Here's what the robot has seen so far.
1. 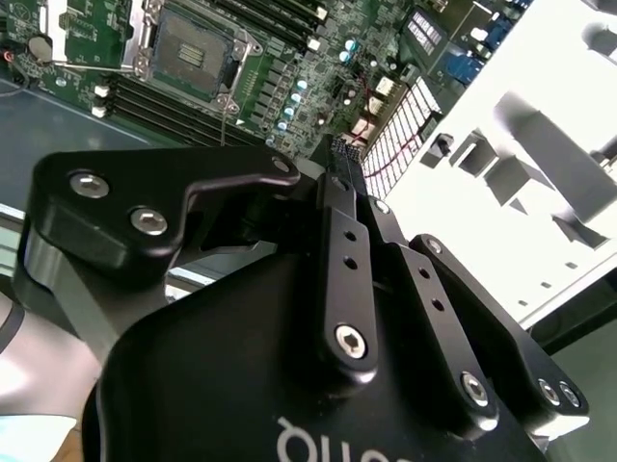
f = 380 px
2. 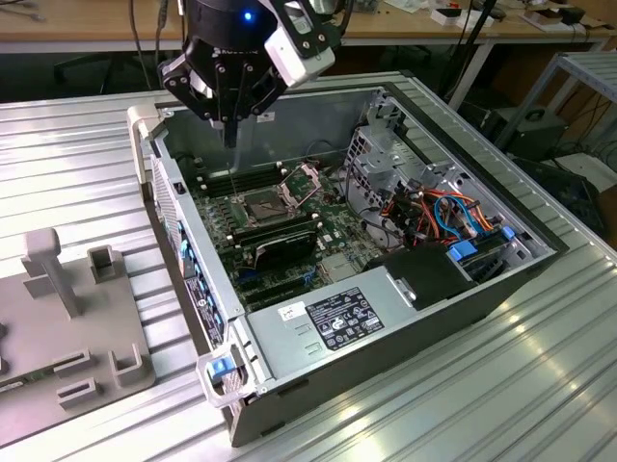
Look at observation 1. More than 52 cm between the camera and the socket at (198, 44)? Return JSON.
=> {"answer": false}
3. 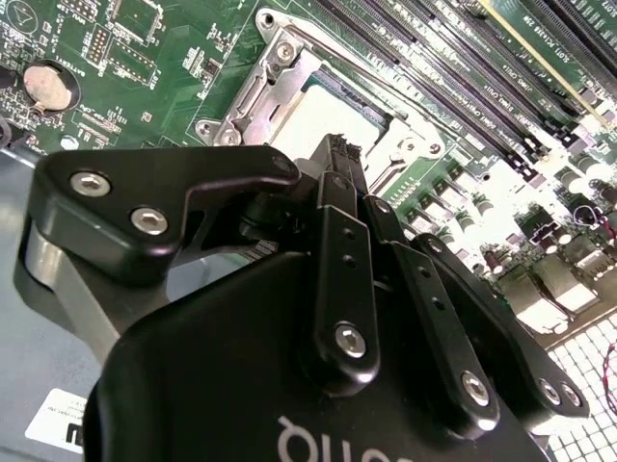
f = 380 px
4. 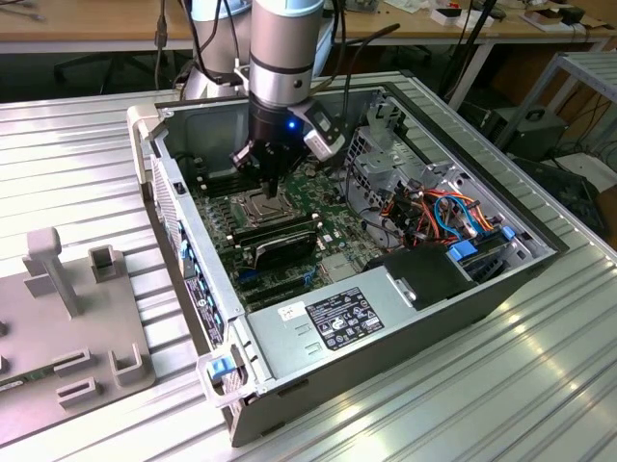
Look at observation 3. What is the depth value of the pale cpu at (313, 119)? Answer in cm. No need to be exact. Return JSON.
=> {"answer_cm": 17}
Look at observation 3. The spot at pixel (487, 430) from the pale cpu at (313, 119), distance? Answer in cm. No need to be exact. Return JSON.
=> {"answer_cm": 14}
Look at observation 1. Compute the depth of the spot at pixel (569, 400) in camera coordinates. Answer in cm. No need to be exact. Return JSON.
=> {"answer_cm": 9}
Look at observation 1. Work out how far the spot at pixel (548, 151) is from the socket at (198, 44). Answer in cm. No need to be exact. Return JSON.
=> {"answer_cm": 30}
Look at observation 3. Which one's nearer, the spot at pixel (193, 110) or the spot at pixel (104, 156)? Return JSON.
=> {"answer": "spot at pixel (104, 156)"}
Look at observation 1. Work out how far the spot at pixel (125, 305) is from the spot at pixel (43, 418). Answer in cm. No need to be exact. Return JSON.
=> {"answer_cm": 42}
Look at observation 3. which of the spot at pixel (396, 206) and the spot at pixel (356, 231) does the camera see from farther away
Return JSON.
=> {"answer": "spot at pixel (396, 206)"}
